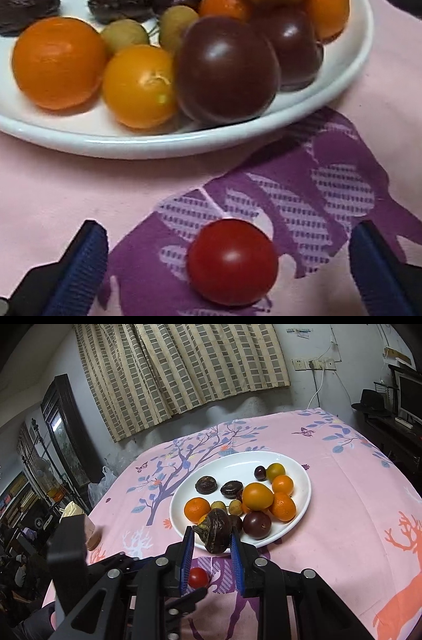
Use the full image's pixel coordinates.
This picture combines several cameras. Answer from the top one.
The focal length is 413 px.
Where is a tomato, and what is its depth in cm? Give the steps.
Location: (230, 262)
Endpoints: (185, 263), (278, 263)
Apparent size = 278 - 185 = 93 px
True size ≈ 3.1 cm
Depth = focal length × true size / apparent size = 413 × 3.1 / 93 = 13.8 cm
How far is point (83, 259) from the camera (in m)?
0.10
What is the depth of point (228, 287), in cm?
12.6
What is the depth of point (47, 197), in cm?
15.7
